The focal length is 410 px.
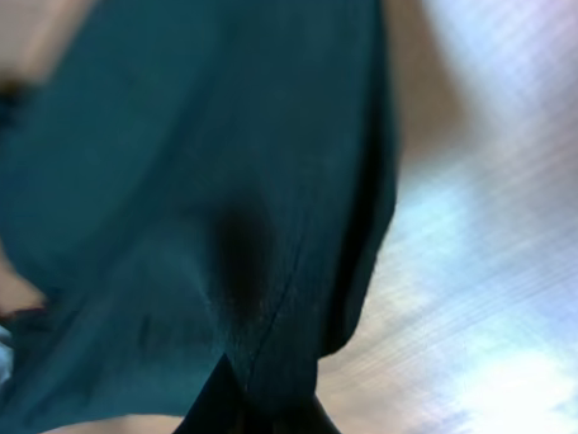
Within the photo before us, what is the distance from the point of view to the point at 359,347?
1.173 ft

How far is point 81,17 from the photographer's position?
1.219 feet

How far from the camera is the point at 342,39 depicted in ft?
0.936

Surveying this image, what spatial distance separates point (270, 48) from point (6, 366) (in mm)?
582

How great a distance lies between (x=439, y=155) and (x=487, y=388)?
18.2 cm

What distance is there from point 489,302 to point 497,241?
4.6cm

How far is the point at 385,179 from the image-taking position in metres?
0.304

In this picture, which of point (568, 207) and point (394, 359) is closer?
point (568, 207)

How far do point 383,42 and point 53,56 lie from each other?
1.086 ft

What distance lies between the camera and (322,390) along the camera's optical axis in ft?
1.267

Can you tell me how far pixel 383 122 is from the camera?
29.4 centimetres

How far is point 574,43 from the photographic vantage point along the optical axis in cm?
24.5

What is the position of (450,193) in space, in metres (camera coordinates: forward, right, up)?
(0.294, 0.111, 0.016)

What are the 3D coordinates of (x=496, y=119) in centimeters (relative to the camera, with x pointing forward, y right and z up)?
(27.1, 13.1, 6.2)

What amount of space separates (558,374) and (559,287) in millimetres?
66

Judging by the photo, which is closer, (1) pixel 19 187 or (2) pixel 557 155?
(2) pixel 557 155

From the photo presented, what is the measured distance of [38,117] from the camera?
1.370ft

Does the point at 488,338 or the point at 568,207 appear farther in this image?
the point at 488,338

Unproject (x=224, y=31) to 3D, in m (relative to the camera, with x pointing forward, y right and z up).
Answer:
(0.316, -0.050, 0.145)

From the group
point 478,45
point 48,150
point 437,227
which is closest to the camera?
point 478,45

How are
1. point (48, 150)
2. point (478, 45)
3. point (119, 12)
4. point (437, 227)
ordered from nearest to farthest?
point (478, 45) < point (437, 227) < point (119, 12) < point (48, 150)

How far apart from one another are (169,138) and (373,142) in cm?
18.0

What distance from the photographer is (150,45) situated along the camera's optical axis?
344 millimetres
